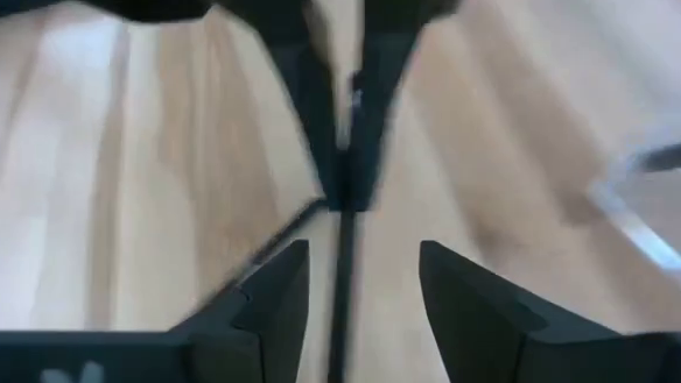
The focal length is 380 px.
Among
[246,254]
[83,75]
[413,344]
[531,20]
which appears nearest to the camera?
[413,344]

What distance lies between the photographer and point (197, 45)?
0.840 ft

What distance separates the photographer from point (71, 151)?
228mm

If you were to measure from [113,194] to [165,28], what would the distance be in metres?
0.134

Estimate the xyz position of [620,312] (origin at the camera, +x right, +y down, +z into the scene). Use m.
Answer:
(0.114, 0.049, 0.157)

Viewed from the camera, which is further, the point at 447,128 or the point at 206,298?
the point at 447,128

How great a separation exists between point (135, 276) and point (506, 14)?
26.1 cm

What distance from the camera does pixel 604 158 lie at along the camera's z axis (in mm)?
187

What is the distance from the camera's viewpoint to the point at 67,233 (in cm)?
20.3

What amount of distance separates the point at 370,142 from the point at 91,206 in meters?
0.176

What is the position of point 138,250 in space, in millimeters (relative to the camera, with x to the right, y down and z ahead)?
(-105, 31, 193)

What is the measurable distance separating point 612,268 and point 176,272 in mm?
199

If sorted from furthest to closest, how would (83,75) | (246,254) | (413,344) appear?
(83,75) → (246,254) → (413,344)

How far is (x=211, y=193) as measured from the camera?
0.203 m

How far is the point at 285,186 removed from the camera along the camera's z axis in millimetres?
200

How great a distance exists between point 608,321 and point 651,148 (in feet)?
0.296

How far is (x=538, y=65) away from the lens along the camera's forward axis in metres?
0.216

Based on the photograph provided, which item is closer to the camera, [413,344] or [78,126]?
[413,344]

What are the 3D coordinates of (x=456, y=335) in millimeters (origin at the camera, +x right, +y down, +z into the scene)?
(25, 31, 83)

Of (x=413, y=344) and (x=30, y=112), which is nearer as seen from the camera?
(x=413, y=344)

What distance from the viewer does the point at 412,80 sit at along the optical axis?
0.726ft

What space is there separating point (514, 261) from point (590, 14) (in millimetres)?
165

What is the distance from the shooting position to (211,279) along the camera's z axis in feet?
0.597
